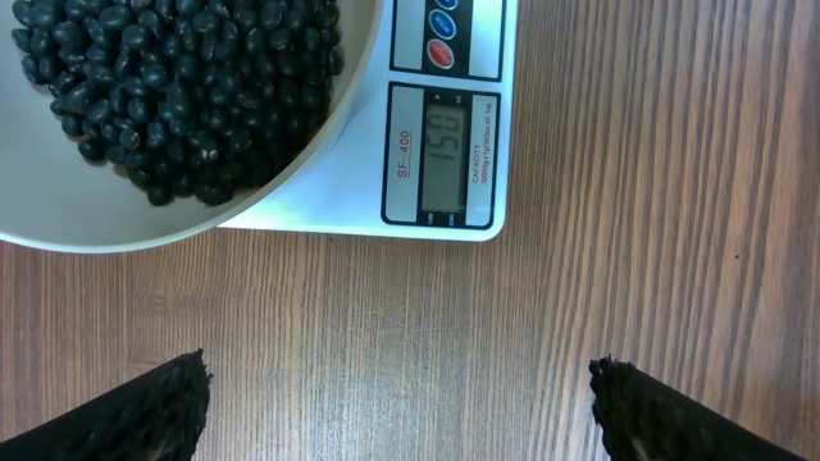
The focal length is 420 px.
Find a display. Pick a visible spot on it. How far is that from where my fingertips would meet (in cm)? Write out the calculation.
Where the fingertips would meet: pixel (406, 378), depth: about 9.5 cm
Display: pixel (442, 187), depth: about 20.2 cm
Ahead = object depth - fingertip depth = 20.2 - 9.5 = 10.7 cm
Right of the fingertips: about 1.7 cm
Down from the fingertips: about -5.5 cm
Total distance = sqrt(ahead^2 + right^2 + down^2) = sqrt(10.7^2 + 1.7^2 + (-5.5)^2) = 12.2 cm
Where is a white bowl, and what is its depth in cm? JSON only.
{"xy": [74, 210], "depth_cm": 14.5}
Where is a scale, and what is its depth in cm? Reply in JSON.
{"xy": [408, 178], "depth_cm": 19.9}
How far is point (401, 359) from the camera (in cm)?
22.2
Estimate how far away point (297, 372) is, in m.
0.220
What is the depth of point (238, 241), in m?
0.216
